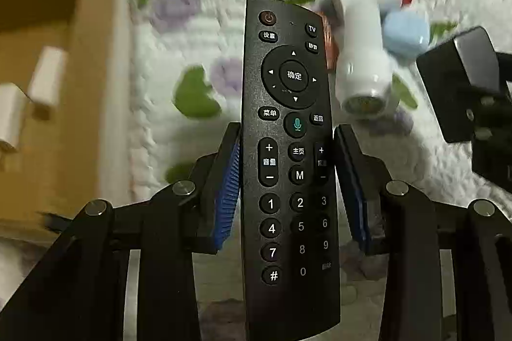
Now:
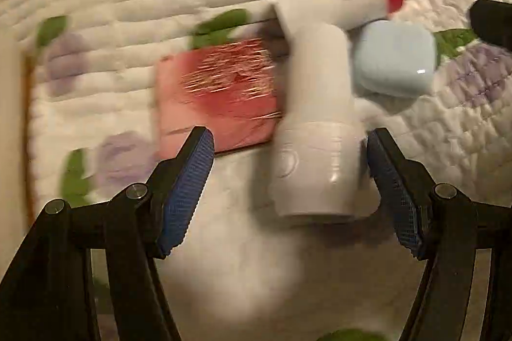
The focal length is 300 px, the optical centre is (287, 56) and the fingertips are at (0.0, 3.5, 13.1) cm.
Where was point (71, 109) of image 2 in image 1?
[177, 41]
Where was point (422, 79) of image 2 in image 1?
[422, 44]
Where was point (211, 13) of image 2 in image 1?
out of view
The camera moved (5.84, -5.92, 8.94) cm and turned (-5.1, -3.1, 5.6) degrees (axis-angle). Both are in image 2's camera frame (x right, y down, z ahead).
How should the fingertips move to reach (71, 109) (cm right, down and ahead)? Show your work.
Match in image 1: (177, 41)
Lens distortion: too large to triangulate
Depth by eye ≈ 15.1 cm
Right of the camera ≈ -13.7 cm
Down from the camera ≈ 3.3 cm
From the fingertips = (right, down, depth) − fingertips = (-13.7, 3.3, 15.1) − (0.0, 3.5, 13.1) = (-13.7, -0.2, 2.0) cm
Would closing now pinch that exact spot? no
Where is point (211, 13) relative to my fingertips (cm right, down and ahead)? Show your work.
Match in image 1: out of view, so can't triangulate
Depth by eye ≈ 18.4 cm
Right of the camera ≈ -4.8 cm
Down from the camera ≈ -2.7 cm
From the fingertips = (right, down, depth) − fingertips = (-4.8, -2.7, 18.4) − (0.0, 3.5, 13.1) = (-4.8, -6.2, 5.3) cm
Would closing now pinch that exact spot? no
